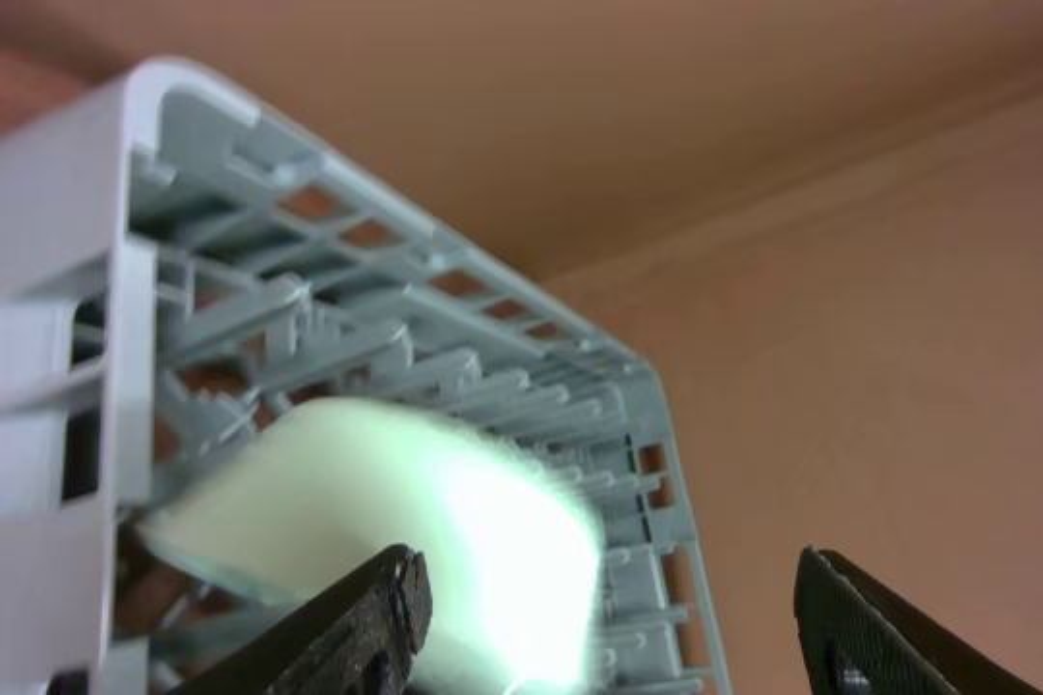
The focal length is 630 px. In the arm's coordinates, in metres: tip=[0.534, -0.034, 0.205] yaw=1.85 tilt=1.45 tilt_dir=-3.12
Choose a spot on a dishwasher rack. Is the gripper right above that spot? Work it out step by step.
Dishwasher rack: at (207, 248)
Spot straight below the gripper: (91, 692)
Error right in the picture ≈ -0.024 m (as if seen from straight overhead; perspective puts the point's pixel right of the landing spot)
Error up in the picture ≈ 0.177 m
Picture right, in the arm's axes = (cos(yaw), sin(yaw)) = (cos(1.85), sin(1.85)) = (-0.276, 0.961)
Picture up, in the arm's axes = (-sin(yaw), cos(yaw)) = (-0.961, -0.276)
Move = error right · picture right + error up · picture up = -0.024 · (-0.276, 0.961) + 0.177 · (-0.961, -0.276) = (-0.163, -0.072) m
Goal = tip + move = (0.534, -0.034) + (-0.163, -0.072) = (0.371, -0.106) m
Distance to move = √((-0.163)² + (-0.072)²) = 0.178 m
Lined up (within 0.02 m)? 0.178 ≥ 0.02, so no
